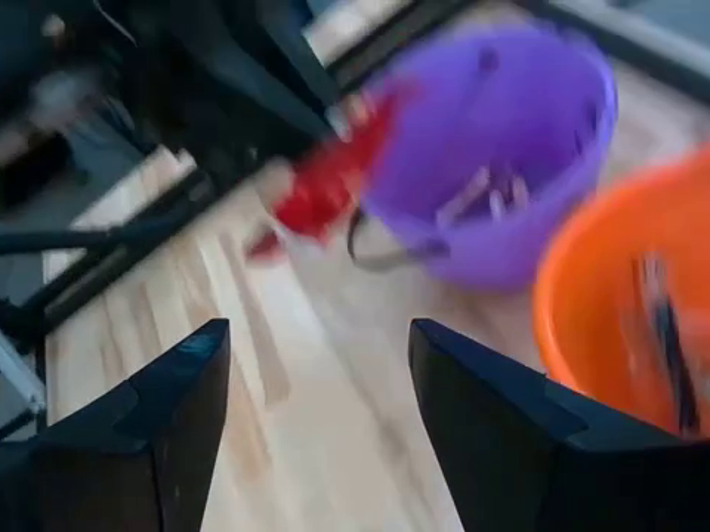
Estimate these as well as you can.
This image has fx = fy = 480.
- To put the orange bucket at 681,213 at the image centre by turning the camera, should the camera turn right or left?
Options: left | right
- right
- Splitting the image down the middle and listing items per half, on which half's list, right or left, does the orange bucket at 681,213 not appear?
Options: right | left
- left
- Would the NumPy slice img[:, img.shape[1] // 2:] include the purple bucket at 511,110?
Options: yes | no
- yes
